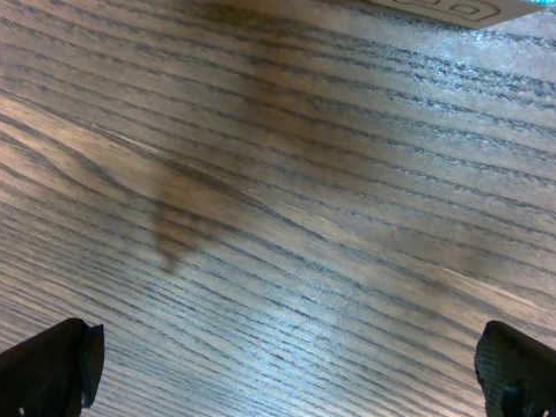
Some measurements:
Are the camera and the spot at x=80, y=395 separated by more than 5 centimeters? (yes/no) yes
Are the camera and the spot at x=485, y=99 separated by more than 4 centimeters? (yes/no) yes
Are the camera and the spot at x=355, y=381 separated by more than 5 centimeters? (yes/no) yes
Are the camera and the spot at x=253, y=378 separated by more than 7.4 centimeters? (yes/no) yes
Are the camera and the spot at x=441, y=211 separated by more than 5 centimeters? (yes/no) yes
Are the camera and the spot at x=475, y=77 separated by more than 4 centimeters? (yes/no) yes
